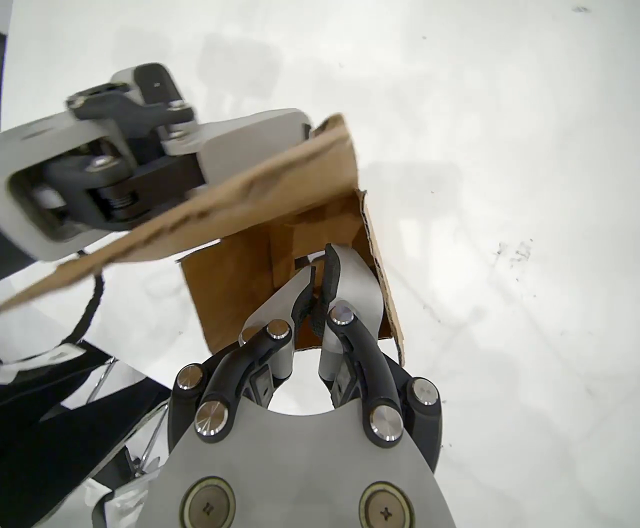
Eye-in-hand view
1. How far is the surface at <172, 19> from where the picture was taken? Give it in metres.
0.189 m
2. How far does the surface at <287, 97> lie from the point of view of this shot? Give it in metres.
0.186 m
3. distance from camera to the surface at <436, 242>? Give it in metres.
0.186 m
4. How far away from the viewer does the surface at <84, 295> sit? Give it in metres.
0.281 m
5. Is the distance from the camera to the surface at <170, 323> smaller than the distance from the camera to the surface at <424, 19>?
no
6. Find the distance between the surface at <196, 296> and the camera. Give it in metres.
0.125 m
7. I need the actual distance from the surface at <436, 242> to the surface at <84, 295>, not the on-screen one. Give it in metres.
0.385 m
